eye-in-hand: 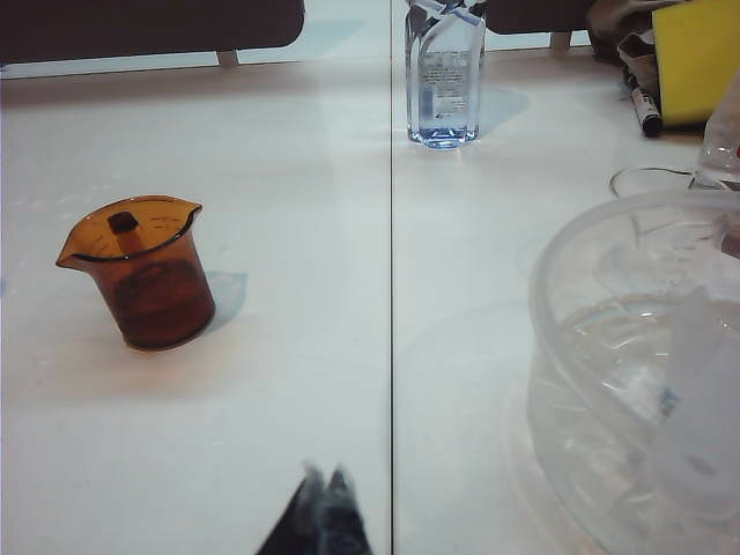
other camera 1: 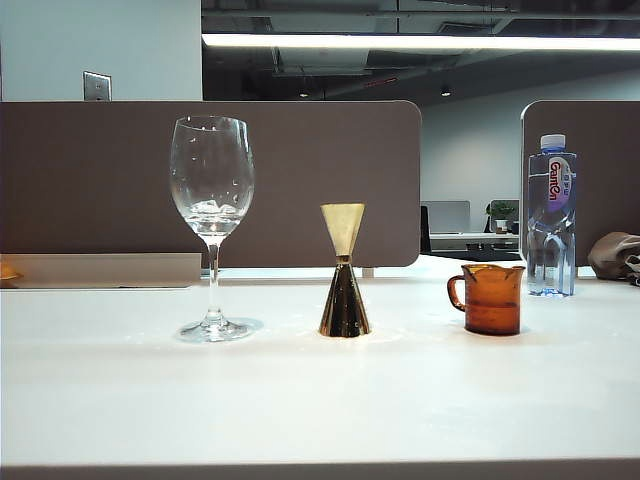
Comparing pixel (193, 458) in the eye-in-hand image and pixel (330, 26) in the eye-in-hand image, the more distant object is pixel (330, 26) in the eye-in-hand image.
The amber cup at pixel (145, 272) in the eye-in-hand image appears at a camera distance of 25.1 centimetres.
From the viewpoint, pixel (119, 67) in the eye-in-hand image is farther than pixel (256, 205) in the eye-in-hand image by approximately 27.7 centimetres.
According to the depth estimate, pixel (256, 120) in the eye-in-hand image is 51.1 centimetres from the camera.
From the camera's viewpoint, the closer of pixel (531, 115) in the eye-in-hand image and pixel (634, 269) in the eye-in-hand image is pixel (634, 269) in the eye-in-hand image.
